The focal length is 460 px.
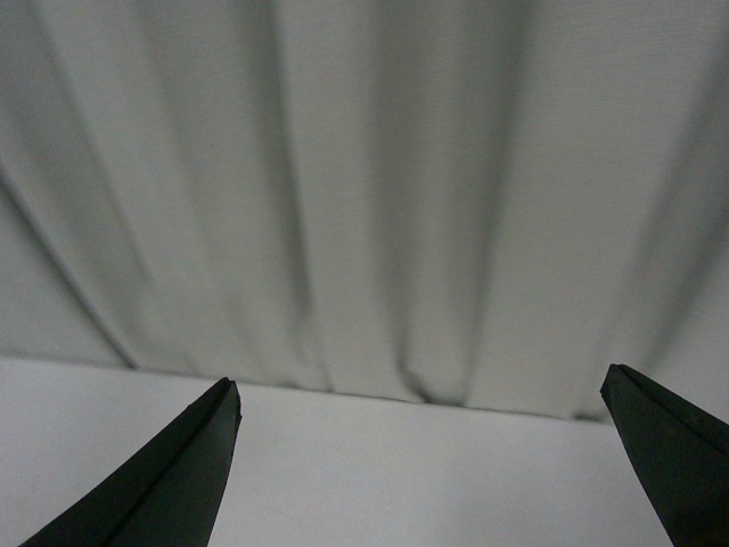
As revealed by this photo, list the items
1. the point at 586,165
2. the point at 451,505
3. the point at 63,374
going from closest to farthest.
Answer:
1. the point at 586,165
2. the point at 451,505
3. the point at 63,374

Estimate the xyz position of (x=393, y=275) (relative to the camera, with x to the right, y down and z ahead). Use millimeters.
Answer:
(22, -3, 349)

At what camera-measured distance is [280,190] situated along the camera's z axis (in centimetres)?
31.9

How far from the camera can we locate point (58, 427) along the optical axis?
1.482 feet

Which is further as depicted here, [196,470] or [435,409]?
[435,409]

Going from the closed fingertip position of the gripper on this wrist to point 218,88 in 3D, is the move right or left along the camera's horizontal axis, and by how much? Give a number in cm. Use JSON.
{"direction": "left", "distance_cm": 9.6}

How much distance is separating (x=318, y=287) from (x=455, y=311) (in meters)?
0.109

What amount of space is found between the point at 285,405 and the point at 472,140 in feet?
1.044

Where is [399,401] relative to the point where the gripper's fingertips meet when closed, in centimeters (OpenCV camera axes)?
(2.6, 10.0, 35.4)

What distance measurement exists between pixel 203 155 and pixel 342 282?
0.432ft

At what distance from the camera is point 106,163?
1.011ft

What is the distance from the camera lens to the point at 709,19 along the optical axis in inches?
7.94

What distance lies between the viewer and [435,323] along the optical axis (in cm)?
37.7

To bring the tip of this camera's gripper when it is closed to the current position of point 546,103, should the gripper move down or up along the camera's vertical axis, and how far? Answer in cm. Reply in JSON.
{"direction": "up", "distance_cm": 11.2}

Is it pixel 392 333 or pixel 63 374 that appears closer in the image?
pixel 392 333

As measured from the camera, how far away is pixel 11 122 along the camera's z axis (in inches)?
12.34

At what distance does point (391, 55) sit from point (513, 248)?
138 mm

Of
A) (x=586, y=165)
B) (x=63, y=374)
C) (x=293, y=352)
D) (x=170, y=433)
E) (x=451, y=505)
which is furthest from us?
(x=63, y=374)

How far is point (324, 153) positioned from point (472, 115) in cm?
8.9

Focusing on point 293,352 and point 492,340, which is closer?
point 492,340

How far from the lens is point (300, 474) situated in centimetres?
39.7

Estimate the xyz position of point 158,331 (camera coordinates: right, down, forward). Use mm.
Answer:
(-207, 52, 455)

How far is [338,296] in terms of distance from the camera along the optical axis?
357mm

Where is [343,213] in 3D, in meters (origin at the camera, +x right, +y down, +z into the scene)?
(-0.014, -0.044, 0.303)

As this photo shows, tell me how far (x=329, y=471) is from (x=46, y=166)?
335 millimetres

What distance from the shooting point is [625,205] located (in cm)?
25.9

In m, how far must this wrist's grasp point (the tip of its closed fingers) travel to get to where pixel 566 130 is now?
0.194
